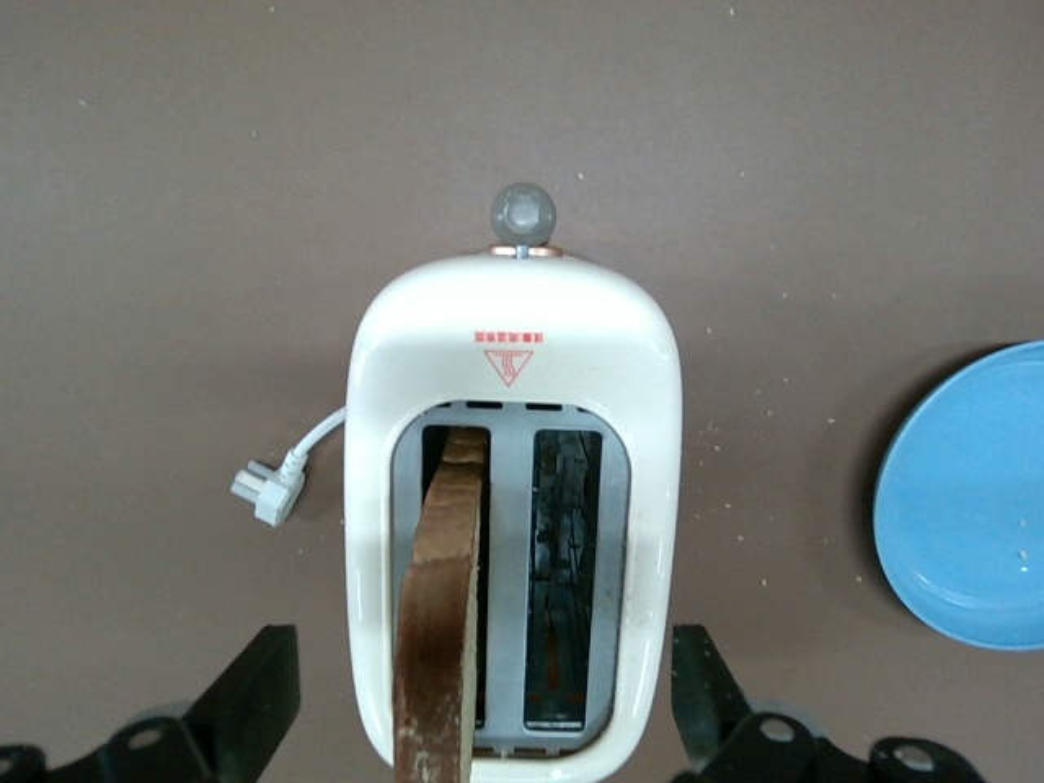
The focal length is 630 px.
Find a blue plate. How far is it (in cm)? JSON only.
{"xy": [958, 504], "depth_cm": 39.9}
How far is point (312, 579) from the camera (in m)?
0.419
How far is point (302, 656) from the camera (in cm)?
43.1
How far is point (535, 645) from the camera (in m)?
0.272
